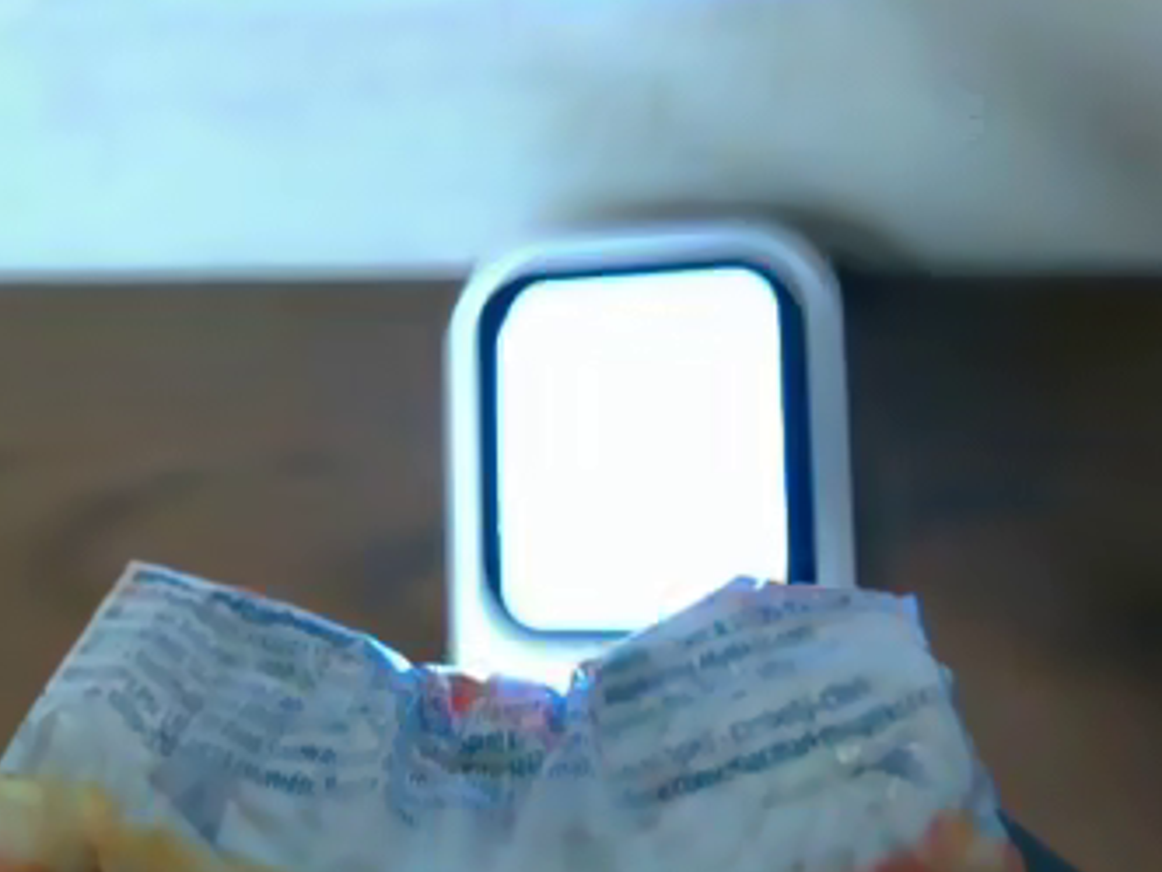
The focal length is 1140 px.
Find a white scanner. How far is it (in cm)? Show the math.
Position in the image: (645, 453)
Opposite edges: (445, 459), (847, 445)
Span in the image = √((847 - 445)² + (459 - 445)²) = 402 px
Real span ≈ 8.7 cm
Depth = focal length · real span / span in the image = 1140 · 8.7 / 402 = 24.7 cm
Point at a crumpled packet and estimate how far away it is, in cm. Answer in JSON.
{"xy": [488, 765], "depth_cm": 7.5}
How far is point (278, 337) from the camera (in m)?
0.386
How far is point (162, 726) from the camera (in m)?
0.073
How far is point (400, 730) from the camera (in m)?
0.076
